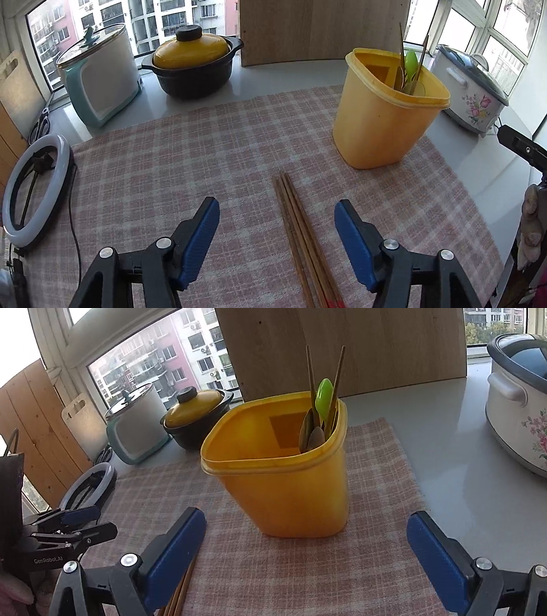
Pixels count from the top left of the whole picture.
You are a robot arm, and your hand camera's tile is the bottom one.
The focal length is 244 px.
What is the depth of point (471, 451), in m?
0.32
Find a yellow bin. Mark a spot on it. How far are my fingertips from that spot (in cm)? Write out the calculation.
Where the fingertips would meet: pixel (306, 505), depth ≈ 12.9 cm
Yellow bin: pixel (285, 476), depth ≈ 19.8 cm
Forward = object depth - fingertip depth = 19.8 - 12.9 = 6.9 cm
Right of the fingertips ≈ -1.6 cm
Down from the fingertips ≈ -0.5 cm
Straight-line distance = √(forward² + right² + down²) = √(6.9² + (-1.6)² + (-0.5)²) = 7.1 cm
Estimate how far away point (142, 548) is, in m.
0.31
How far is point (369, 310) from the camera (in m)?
0.44
